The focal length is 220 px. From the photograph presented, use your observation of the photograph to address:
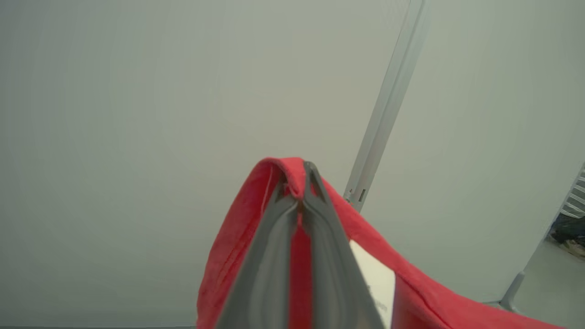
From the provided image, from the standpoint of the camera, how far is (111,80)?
0.962ft

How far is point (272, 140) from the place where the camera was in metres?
0.384

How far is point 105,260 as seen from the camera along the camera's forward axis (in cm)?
39.4

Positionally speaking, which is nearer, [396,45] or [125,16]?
[125,16]

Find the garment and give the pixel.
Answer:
(233, 247)

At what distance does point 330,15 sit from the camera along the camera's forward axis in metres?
0.342

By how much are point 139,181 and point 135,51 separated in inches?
7.73

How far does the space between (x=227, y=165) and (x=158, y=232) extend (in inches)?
7.15

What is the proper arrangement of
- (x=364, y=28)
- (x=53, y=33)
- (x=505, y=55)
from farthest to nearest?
(x=505, y=55) > (x=364, y=28) > (x=53, y=33)

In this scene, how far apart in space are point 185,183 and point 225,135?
109 millimetres

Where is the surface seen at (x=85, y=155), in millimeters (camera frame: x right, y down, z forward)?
(-309, -4, 322)

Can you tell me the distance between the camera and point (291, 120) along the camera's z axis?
38.1 cm

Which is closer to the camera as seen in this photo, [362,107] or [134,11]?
[134,11]

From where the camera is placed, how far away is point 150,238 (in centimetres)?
40.0

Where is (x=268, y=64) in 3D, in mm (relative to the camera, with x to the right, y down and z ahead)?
(-37, -142, 339)

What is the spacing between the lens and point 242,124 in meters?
0.363

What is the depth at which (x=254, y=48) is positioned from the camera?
327mm

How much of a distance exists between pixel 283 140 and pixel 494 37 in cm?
46.5
